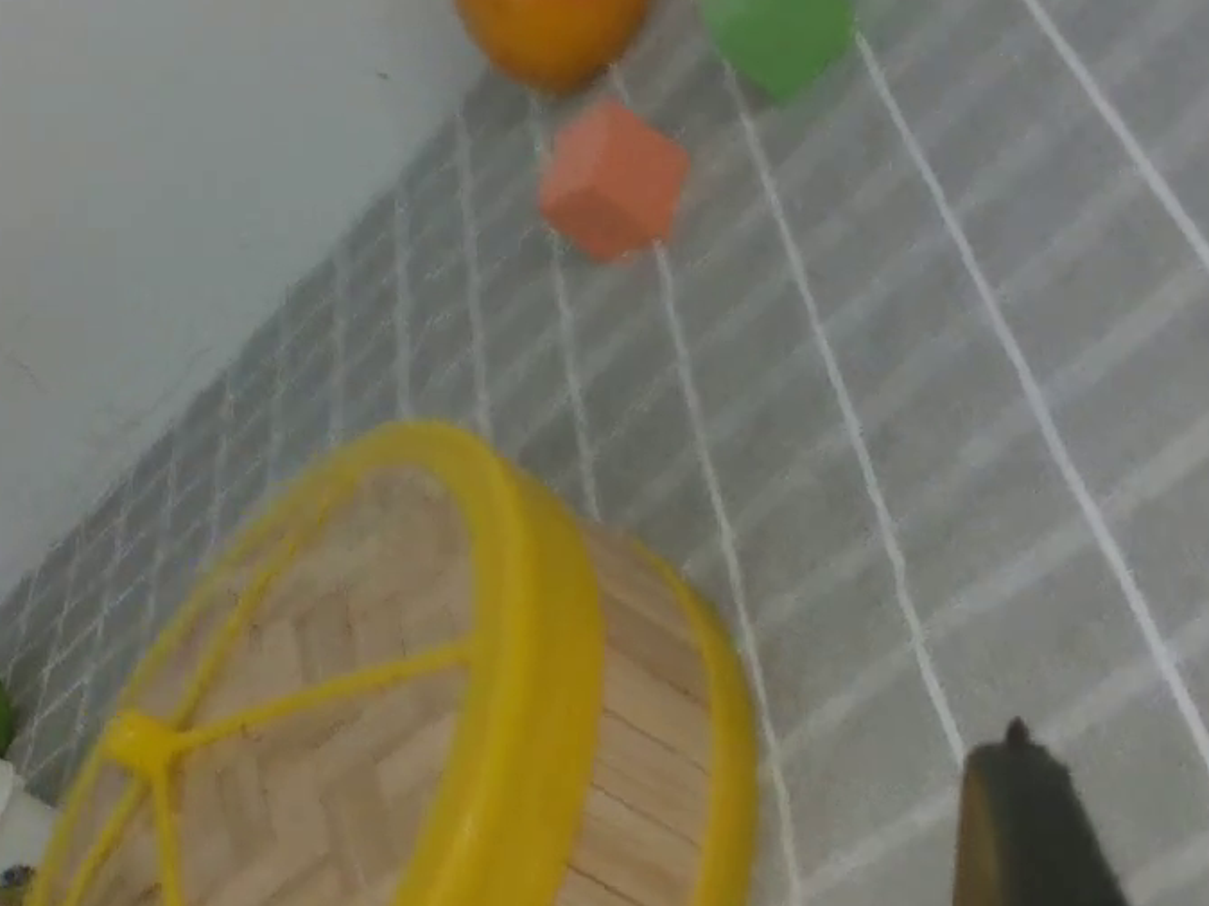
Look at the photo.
The orange cube seen at x=614, y=167 is approximately five centimetres in width.
